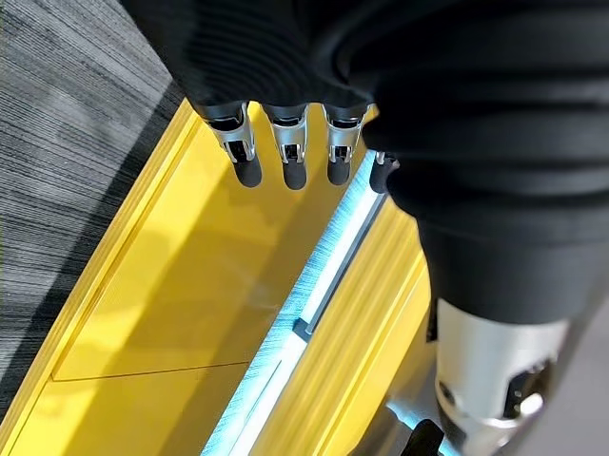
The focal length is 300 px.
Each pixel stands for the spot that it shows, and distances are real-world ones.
Question: How far do you reckon the point at (518,347) is from the point at (139,102)?
Answer: around 629 millimetres

Question: How far do you reckon the point at (313,227) is from the point at (517,151)?
Answer: around 656 millimetres

Question: How far do you reckon the point at (274,303) is from the point at (40,211)?
Answer: around 435 millimetres

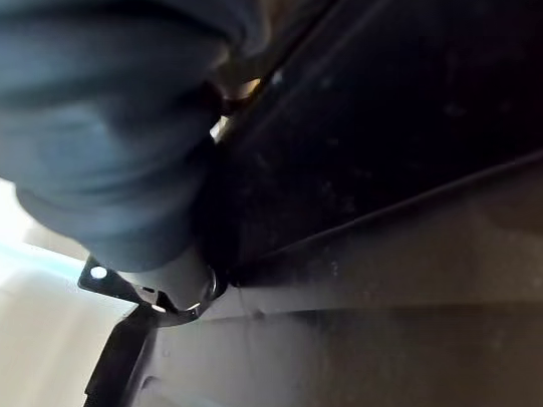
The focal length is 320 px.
Question: How far do you reckon the point at (100,216) is from the point at (299,290)?
Answer: around 51 millimetres

Question: How far do you reckon the point at (319,278) is from the point at (379,217)?
Answer: around 22 millimetres

Question: How far do you reckon the point at (230,335) is from the point at (321,50)?
Answer: around 92 millimetres

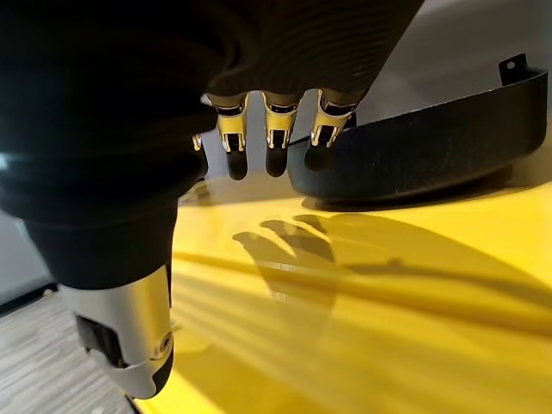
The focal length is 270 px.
Question: How far do you reckon the point at (91,325) is from the point at (122,241)?
Answer: around 28 millimetres

Question: How far do you reckon the point at (442,348) is from the point at (116,245)?
Answer: around 97 millimetres

Question: How far do you reckon the point at (240,134) is from the point at (509,206)?
Answer: around 138 millimetres

